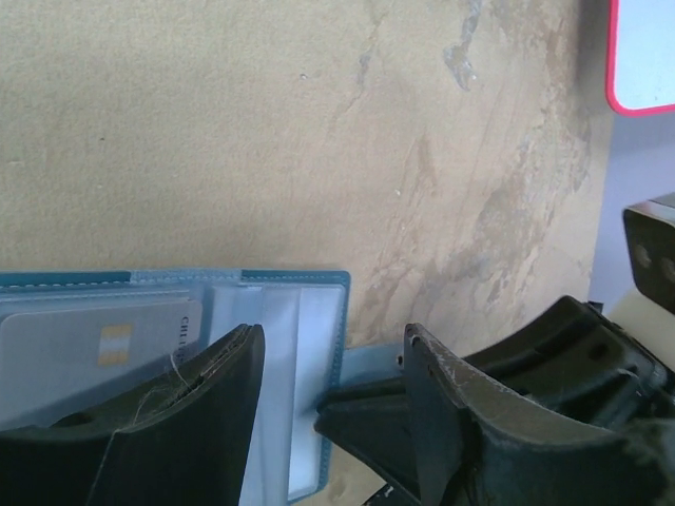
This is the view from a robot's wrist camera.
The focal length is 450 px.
[request] distance from camera to the surface at x=45, y=59?
[reply] 5 inches
[request] Between the surface at x=610, y=256 and the surface at x=280, y=65, what's closest to the camera?
[reply] the surface at x=280, y=65
[request] Pick the nearer of the surface at x=404, y=177 and the surface at x=99, y=336.
[reply] the surface at x=99, y=336
